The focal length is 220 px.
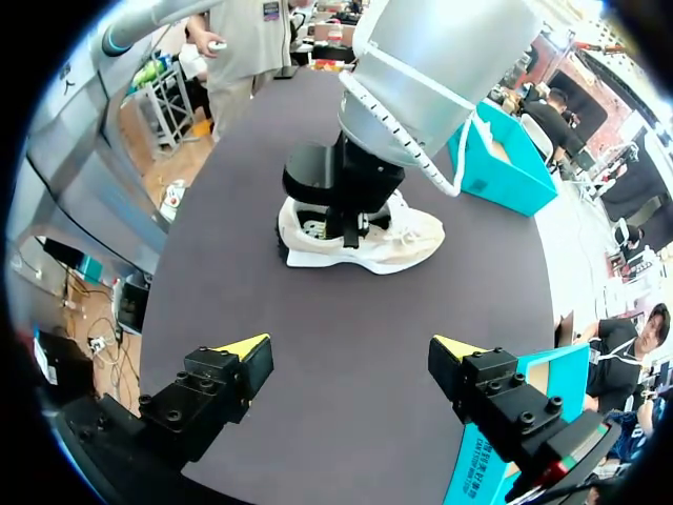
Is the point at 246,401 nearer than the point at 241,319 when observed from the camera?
Yes

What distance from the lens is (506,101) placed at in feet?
8.01

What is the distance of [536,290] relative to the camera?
1.425 ft

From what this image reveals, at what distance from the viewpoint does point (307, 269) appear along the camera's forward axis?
1.211ft

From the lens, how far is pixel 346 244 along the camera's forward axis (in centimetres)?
23.9

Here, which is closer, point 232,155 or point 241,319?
point 241,319

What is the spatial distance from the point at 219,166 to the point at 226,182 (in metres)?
0.07

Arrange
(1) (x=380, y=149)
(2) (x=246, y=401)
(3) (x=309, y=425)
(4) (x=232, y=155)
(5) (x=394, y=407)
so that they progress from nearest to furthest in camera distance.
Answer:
(2) (x=246, y=401)
(1) (x=380, y=149)
(3) (x=309, y=425)
(5) (x=394, y=407)
(4) (x=232, y=155)

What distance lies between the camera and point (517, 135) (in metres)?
0.54

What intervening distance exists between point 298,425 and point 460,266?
0.42m

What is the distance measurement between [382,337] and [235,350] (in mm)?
299

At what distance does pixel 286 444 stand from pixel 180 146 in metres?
2.21

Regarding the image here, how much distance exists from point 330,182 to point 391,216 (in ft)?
0.41

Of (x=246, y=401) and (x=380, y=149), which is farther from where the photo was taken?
(x=380, y=149)

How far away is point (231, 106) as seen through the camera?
2.219 ft

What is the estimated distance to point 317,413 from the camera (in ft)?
0.93

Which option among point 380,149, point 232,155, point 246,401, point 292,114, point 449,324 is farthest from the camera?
point 292,114

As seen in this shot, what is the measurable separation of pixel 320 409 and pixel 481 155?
1.957 ft

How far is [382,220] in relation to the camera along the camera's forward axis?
0.32m

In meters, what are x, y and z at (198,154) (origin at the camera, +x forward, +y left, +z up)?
(1.328, 1.248, 0.850)

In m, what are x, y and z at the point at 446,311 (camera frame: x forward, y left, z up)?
(0.378, -0.176, -0.099)

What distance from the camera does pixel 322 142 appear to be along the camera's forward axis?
487 millimetres

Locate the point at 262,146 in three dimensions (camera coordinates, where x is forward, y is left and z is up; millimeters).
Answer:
(459, 218, 273)
